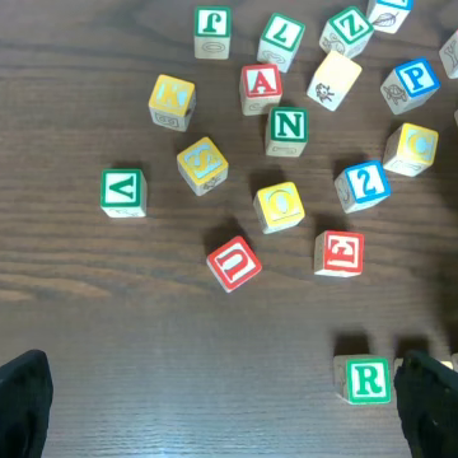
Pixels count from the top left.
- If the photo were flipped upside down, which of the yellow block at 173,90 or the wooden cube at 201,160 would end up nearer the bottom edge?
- The yellow block
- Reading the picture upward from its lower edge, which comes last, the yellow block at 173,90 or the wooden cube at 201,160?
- The yellow block
